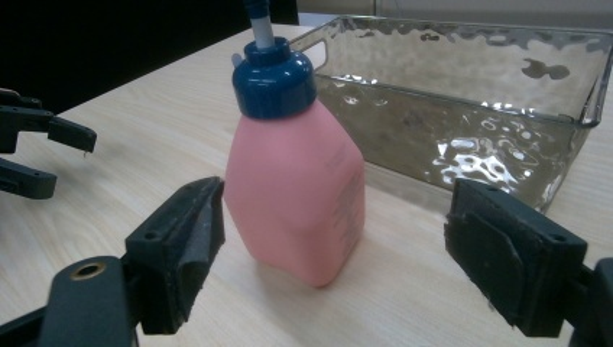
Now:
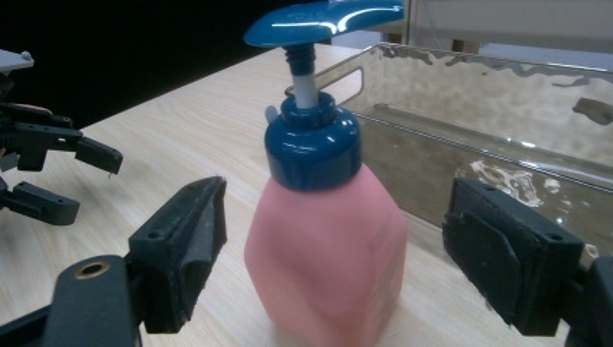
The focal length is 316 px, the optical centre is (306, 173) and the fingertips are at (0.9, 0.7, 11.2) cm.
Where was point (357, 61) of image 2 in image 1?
[320, 33]
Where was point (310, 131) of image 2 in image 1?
[269, 67]
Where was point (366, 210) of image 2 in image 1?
[322, 135]
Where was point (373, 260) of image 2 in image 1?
[332, 179]
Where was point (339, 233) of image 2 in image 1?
[300, 154]
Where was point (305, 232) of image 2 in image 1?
[272, 156]
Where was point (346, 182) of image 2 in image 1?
[303, 112]
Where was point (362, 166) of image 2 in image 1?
[315, 100]
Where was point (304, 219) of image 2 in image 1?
[270, 144]
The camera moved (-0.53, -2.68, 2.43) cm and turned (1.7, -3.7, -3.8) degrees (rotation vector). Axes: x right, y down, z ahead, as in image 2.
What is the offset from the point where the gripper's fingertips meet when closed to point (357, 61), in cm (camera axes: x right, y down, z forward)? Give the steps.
In image 1: (320, 33)
Lens distortion: small
Corrected for the turn = (320, 33) rotated by (-1.7, 3.7, 3.8) degrees = (349, 45)
Shift in y = 45 - 61 = -16 px
Pixels from centre = 45 - 173 = -128 px
Depth = (focal length * move down - pixels from centre * move ahead) / shift = (316 * (-2.68) - (-128) * 2.43) / (-16) = (-846.88 - (-311.04)) / (-16) = -535.84 / (-16) = 33.5 cm
Right of the camera = (x - centre x) * depth / focal length = (357 - 306) * 33.5 / 316 = 5.4 cm
Down from the camera = (y - centre y) * depth / focal length = (61 - 173) * 33.5 / 316 = -11.9 cm
From the fingertips = (right, down, depth) - fingertips = (5.4, -11.9, 33.5) - (0.9, 0.7, 11.2) = (4.5, -12.6, 22.3) cm
Between the fingers? no
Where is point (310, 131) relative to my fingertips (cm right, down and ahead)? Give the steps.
In image 1: (269, 67)
Lens distortion: small
Corrected for the turn = (269, 67) rotated by (-1.7, 3.7, 3.8) degrees = (296, 76)
Shift in y = 76 - 131 = -55 px
Pixels from centre = 76 - 173 = -97 px
Depth = (focal length * move down - pixels from centre * move ahead) / shift = (316 * (-2.68) - (-97) * 2.43) / (-55) = (-846.88 - (-235.71)) / (-55) = -611.17 / (-55) = 11.1 cm
Right of the camera = (x - centre x) * depth / focal length = (310 - 306) * 11.1 / 316 = 0.1 cm
Down from the camera = (y - centre y) * depth / focal length = (131 - 173) * 11.1 / 316 = -1.5 cm
From the fingertips = (right, down, depth) - fingertips = (0.1, -1.5, 11.1) - (0.9, 0.7, 11.2) = (-0.8, -2.2, -0.1) cm
Between the fingers? no
